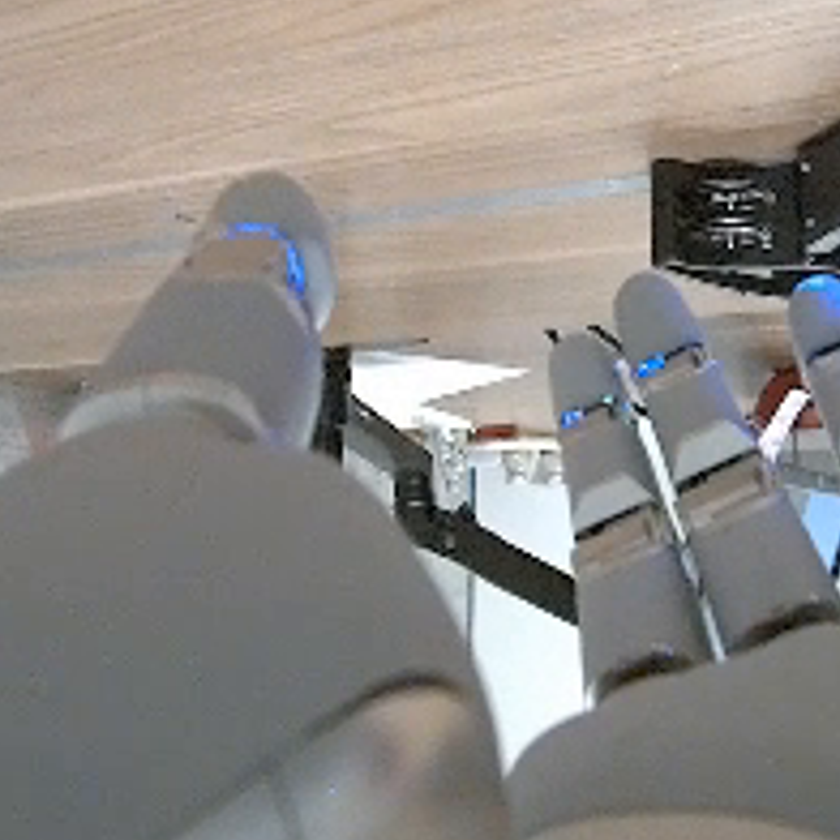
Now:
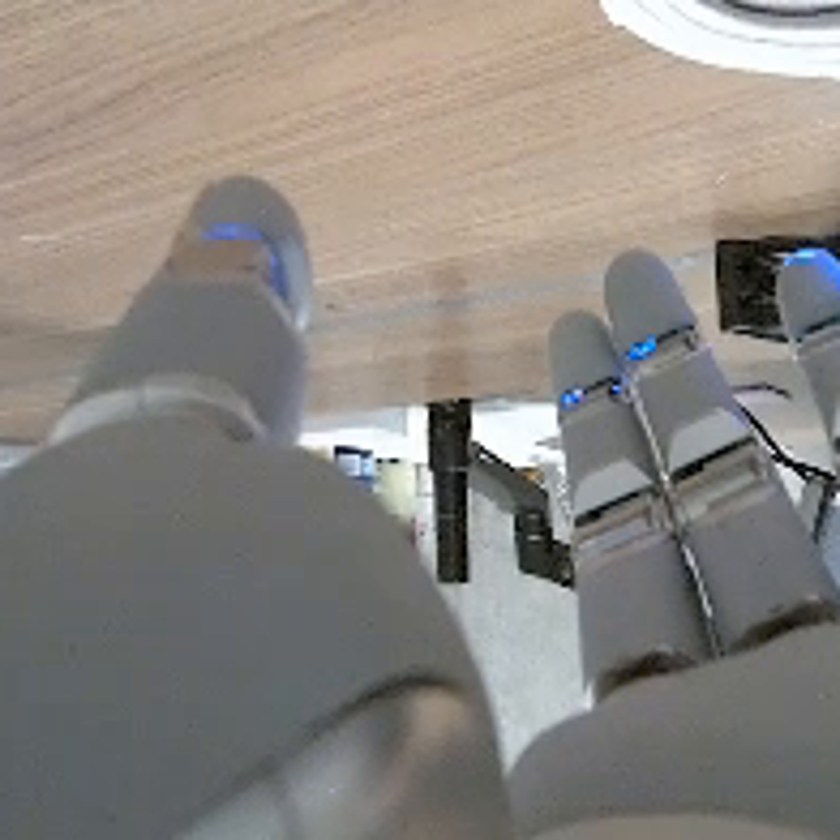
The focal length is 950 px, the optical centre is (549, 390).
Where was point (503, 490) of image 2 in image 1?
[382, 451]
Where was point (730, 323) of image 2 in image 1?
[664, 258]
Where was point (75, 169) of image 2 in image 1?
out of view
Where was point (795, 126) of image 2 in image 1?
out of view
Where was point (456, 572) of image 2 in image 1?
hidden
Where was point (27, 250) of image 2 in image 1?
out of view
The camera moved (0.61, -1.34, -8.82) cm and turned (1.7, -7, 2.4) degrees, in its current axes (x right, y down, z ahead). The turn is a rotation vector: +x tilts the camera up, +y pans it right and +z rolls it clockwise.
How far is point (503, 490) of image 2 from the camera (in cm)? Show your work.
Match in image 1: (382, 451)
Lens distortion: small
Corrected for the turn = (382, 451) rotated by (-1.7, 7, -2.4) degrees = (503, 483)
Parallax in y = 483 − 490 = -7 px, too small to triangulate
Estimated depth ≈ 108.4 cm
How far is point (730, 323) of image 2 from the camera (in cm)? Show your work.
Match in image 1: (664, 258)
Lens distortion: small, but non-square pixels can throw off triangulation
Estimated depth ≈ 51.7 cm
